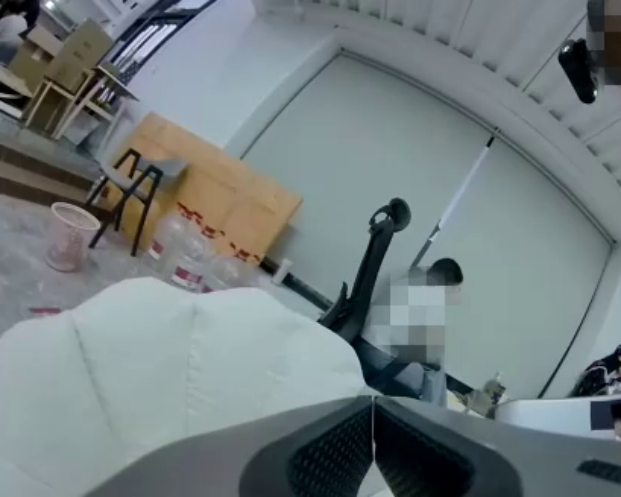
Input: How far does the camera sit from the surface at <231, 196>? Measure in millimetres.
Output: 1612 mm
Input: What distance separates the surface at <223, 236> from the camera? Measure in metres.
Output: 1.378 m
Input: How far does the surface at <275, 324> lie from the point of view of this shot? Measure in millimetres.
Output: 490 mm
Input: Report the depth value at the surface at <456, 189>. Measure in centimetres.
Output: 151.1 cm
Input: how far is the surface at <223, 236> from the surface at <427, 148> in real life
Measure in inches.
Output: 62.7 in
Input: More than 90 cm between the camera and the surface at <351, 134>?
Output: yes
